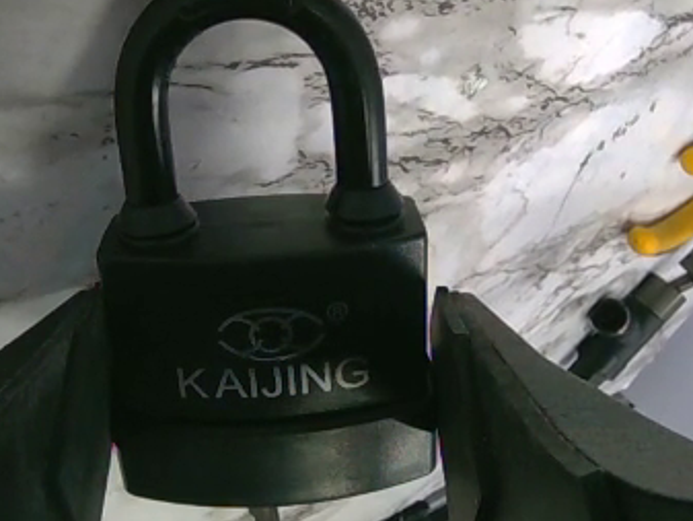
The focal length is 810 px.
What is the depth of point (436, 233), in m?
0.244
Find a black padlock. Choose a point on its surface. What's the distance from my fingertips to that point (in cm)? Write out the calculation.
Where the fingertips would meet: at (278, 308), depth: about 14.9 cm
Black padlock: at (264, 314), depth: about 12.3 cm
Ahead = object depth - fingertip depth = 12.3 - 14.9 = -2.6 cm
Right of the fingertips: about -0.1 cm
Down from the fingertips: about -0.2 cm
Total distance = sqrt(ahead^2 + right^2 + down^2) = sqrt((-2.6)^2 + (-0.1)^2 + (-0.2)^2) = 2.6 cm
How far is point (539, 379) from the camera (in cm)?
9.7
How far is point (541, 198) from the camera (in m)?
0.280
